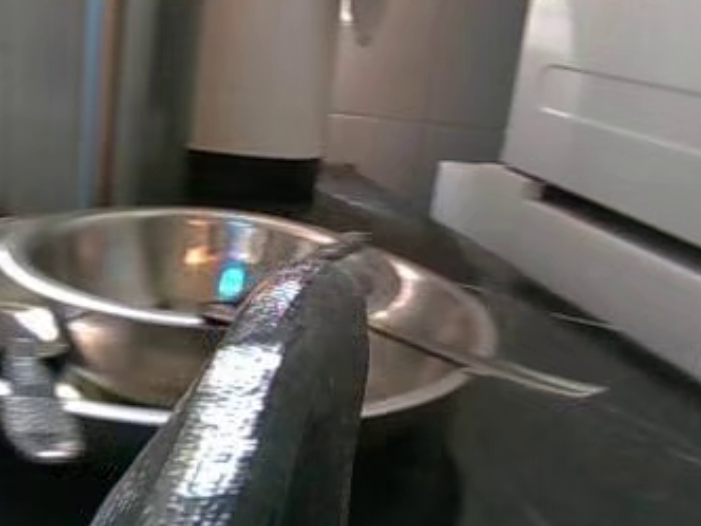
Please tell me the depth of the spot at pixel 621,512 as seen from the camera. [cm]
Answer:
Measured from the camera, the spot at pixel 621,512 is 25.1 centimeters away.
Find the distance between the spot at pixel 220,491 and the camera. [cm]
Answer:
From the viewpoint of this photo, the spot at pixel 220,491 is 6.3 centimeters away.
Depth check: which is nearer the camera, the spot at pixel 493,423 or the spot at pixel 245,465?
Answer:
When the spot at pixel 493,423 and the spot at pixel 245,465 are compared by distance to the camera, the closer is the spot at pixel 245,465.
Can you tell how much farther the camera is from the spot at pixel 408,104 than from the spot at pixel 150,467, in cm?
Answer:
How much farther the spot at pixel 408,104 is than the spot at pixel 150,467 from the camera: 70.4 centimeters.
